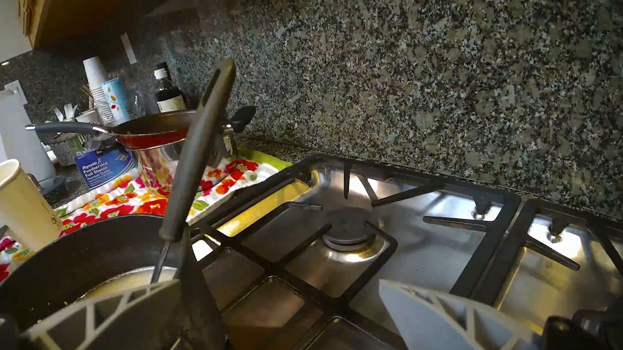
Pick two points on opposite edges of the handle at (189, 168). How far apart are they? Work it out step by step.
Physical size: about 12.4 cm
Endpoints: (164, 240), (229, 59)
Size in the image = sqrt((229 - 164)^2 + (240 - 59)^2) = 192 px
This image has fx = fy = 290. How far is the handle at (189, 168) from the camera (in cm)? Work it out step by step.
Depth = focal length * physical size / size in the image = 290 * 12.4 / 192 = 18.7 cm
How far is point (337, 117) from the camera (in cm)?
50.9
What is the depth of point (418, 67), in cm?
37.0
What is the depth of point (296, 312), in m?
0.241
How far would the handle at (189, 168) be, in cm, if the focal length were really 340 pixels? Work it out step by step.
Depth = focal length * physical size / size in the image = 340 * 12.4 / 192 = 22.0 cm
